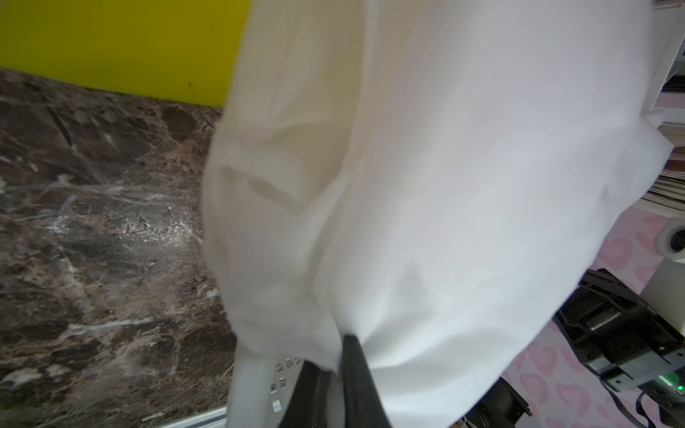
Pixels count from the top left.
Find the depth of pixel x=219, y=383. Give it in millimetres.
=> I'd estimate 230 mm.
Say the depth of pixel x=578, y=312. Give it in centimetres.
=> Its depth is about 22.4 cm.
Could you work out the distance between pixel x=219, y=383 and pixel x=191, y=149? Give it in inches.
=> About 8.2 in, straight-line.
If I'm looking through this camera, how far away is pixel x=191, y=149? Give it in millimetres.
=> Approximately 147 mm.
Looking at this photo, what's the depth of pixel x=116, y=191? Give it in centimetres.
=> Roughly 13.6 cm.
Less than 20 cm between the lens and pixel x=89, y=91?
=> yes
